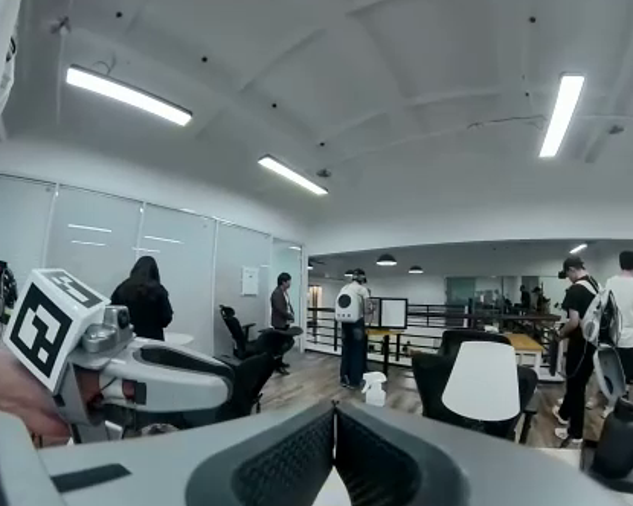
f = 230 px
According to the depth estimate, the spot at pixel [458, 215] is 3.1 metres from the camera.
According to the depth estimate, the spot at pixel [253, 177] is 4.1 metres from the camera.
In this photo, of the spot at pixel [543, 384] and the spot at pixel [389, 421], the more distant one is the spot at pixel [543, 384].
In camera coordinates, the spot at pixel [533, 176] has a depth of 2.5 metres.
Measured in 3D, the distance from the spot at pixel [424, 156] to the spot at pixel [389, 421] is 4.2 metres.
